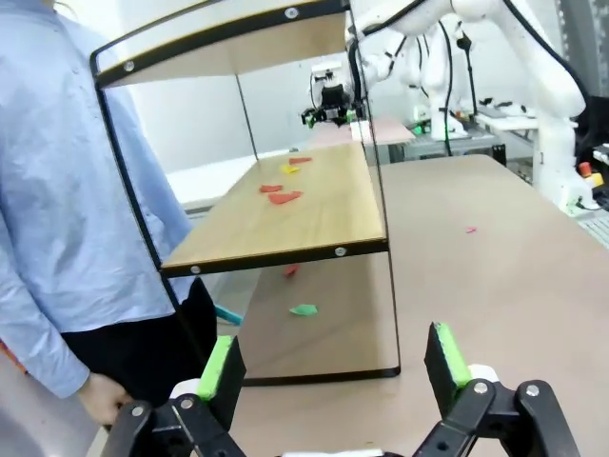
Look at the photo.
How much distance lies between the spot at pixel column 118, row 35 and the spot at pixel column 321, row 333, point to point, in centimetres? Estimated: 193.5 centimetres.
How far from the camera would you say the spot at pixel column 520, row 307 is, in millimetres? About 367 millimetres from the camera.
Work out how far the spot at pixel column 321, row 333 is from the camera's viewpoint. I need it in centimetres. Roughly 41.4 centimetres from the viewpoint.
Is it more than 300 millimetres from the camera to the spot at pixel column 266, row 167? Yes
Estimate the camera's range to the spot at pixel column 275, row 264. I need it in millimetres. Roughly 281 millimetres.
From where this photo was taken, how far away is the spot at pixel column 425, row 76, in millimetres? About 1729 millimetres.
